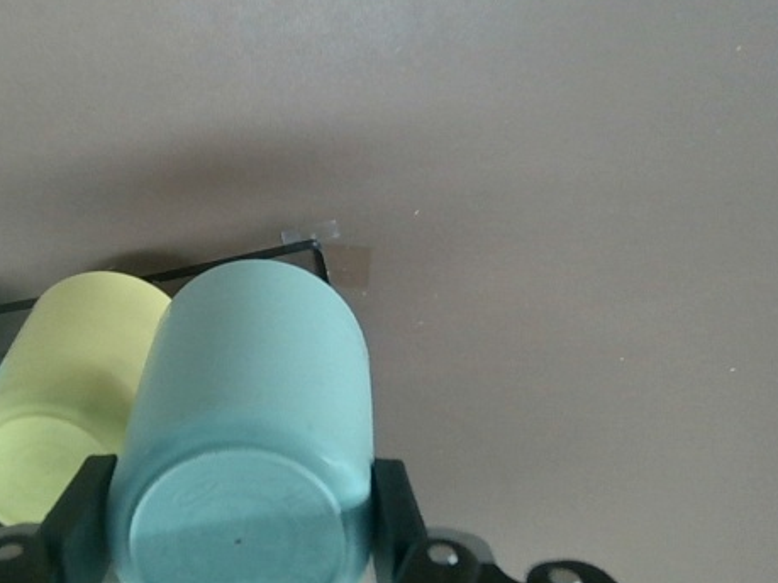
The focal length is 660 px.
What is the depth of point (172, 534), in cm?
13.6
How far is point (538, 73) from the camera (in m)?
0.331
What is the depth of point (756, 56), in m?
0.332
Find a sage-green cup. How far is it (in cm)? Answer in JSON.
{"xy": [243, 466], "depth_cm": 13.3}
